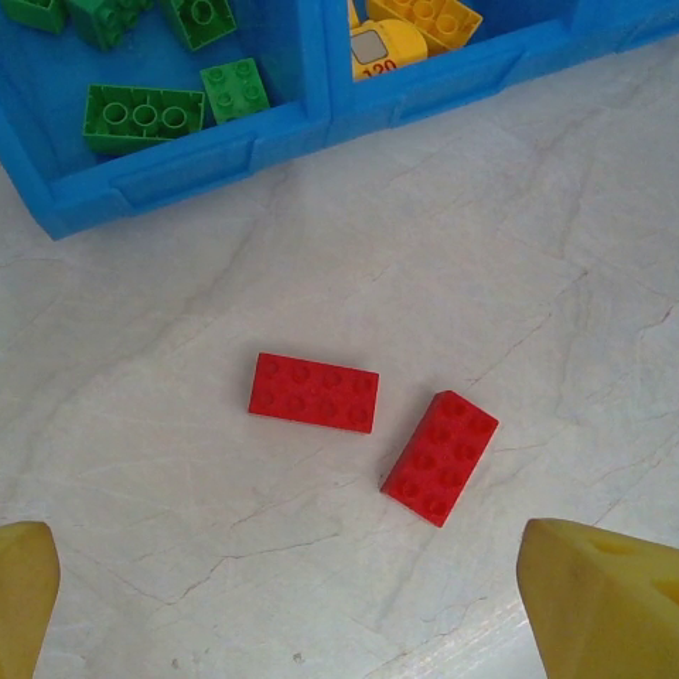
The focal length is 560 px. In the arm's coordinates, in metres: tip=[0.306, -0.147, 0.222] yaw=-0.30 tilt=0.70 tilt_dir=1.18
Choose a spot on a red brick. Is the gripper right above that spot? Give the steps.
Red brick: pixel (314, 393)
Going straight down, the gripper lands at: (253, 503)
Gap right in the picture ≈ 0.030 m
Gap up in the picture ≈ 0.054 m
Picture right, in the arm's axes = (cos(yaw), sin(yaw)) = (cos(-0.30), sin(-0.30)) = (0.955, -0.296)
Picture up, in the arm's axes = (-sin(yaw), cos(yaw)) = (0.296, 0.955)
Move = gap right × picture right + gap up × picture up = 0.030 × (0.955, -0.296) + 0.054 × (0.296, 0.955) = (0.045, 0.043) m
Goal = tip + move = (0.306, -0.147) + (0.045, 0.043) = (0.351, -0.104) m
Length of the move = √(0.045² + 0.043²) = 0.062 m
Lined up (within 0.02 m)? 0.062 ≥ 0.02, so no
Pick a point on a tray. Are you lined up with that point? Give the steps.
Tray: pixel (177, 170)
Going straight down, the gripper lands at: (253, 503)
Gap right in the picture ≈ -0.040 m
Gap up in the picture ≈ 0.159 m
Picture right, in the arm's axes = (cos(yaw), sin(yaw)) = (cos(-0.30), sin(-0.30)) = (0.955, -0.296)
Picture up, in the arm's axes = (-sin(yaw), cos(yaw)) = (0.296, 0.955)
Move = gap right × picture right + gap up × picture up = -0.040 × (0.955, -0.296) + 0.159 × (0.296, 0.955) = (0.009, 0.164) m
Goal = tip + move = (0.306, -0.147) + (0.009, 0.164) = (0.315, 0.017) m
Length of the move = √(0.009² + 0.164²) = 0.164 m
Lined up (within 0.02 m)? 0.164 ≥ 0.02, so no
